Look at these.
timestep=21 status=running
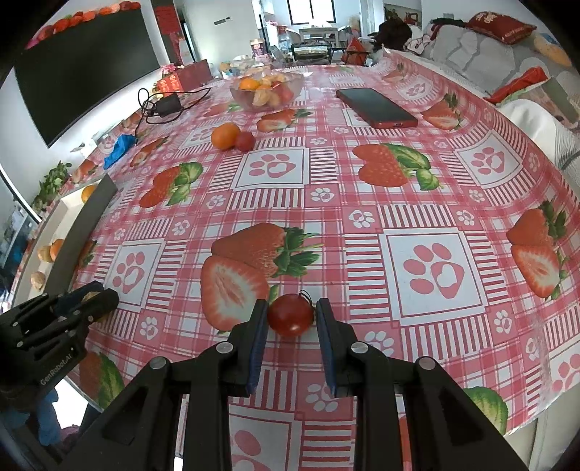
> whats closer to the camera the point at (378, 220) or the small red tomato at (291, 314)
The small red tomato at (291, 314)
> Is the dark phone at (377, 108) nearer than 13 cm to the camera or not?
No
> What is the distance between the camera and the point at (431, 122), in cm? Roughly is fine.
Approximately 24 cm
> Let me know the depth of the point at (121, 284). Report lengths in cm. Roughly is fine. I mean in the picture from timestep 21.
Approximately 16 cm
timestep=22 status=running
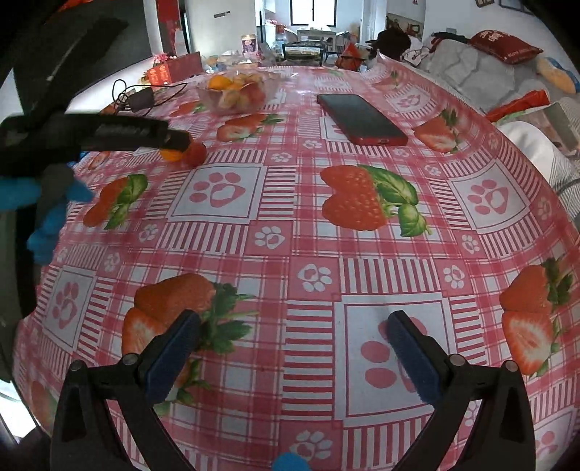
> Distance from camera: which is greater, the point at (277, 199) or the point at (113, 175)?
The point at (113, 175)
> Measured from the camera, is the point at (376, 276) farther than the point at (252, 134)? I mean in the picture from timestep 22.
No
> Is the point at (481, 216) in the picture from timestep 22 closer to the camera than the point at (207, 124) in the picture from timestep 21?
Yes
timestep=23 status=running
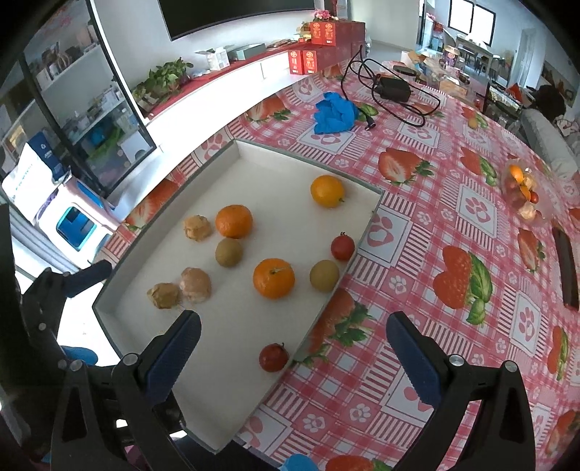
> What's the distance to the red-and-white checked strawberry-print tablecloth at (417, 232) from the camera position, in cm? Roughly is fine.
Approximately 22 cm
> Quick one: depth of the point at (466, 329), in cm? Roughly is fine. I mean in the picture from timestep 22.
Approximately 10 cm
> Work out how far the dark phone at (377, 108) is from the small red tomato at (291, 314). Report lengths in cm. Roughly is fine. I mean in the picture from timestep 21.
Approximately 31 cm
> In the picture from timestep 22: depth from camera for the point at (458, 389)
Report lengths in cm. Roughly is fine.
Approximately 5 cm
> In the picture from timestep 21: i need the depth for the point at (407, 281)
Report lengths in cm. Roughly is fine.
Approximately 13 cm
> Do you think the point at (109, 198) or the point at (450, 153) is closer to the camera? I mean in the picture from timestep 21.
The point at (450, 153)
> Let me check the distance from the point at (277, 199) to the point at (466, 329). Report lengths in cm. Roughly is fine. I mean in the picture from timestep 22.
Approximately 16 cm
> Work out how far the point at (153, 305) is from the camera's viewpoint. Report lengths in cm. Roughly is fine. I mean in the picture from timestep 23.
Approximately 20 cm
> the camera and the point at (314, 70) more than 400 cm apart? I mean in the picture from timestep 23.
No
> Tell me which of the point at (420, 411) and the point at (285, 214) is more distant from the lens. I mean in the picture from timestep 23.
The point at (285, 214)
